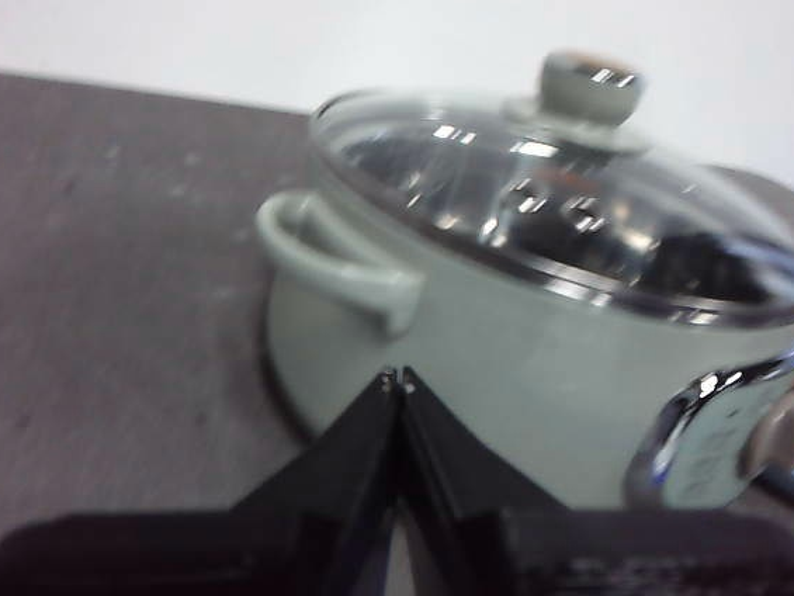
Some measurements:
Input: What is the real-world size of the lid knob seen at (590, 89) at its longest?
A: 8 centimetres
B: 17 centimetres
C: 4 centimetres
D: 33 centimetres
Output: C
